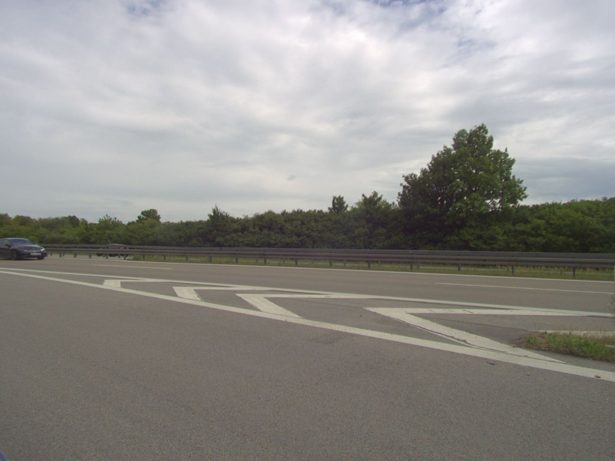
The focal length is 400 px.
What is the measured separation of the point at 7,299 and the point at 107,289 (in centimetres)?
234

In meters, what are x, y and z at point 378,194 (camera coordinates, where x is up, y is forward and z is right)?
(3.82, 43.56, 7.62)

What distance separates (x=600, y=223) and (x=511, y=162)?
9.10m

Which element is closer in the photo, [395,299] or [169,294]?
[395,299]

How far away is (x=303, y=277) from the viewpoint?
1481 centimetres

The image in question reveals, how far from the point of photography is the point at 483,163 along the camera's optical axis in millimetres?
35691

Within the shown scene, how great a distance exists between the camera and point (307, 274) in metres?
16.3

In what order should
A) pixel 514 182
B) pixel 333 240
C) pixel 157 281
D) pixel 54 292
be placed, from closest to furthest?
pixel 54 292
pixel 157 281
pixel 514 182
pixel 333 240

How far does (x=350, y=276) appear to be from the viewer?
51.2 feet

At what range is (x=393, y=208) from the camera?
41.5 metres

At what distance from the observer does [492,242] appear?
33955mm

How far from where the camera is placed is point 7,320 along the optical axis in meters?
6.91

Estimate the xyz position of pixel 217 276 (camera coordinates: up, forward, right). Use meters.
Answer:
(-1.73, 15.38, -3.51)

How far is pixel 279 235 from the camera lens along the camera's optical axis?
45216mm

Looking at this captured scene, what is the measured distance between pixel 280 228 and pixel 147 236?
2043 cm

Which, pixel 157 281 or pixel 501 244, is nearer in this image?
pixel 157 281

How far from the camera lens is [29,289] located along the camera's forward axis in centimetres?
1124

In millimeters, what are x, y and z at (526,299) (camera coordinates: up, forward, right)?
(-1541, 9473, 5022)

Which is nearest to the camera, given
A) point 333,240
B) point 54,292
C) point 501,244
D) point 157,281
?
point 54,292

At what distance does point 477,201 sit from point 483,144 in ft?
18.5

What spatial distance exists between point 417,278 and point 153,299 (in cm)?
952

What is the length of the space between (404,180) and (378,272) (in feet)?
78.6

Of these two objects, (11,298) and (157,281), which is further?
(157,281)
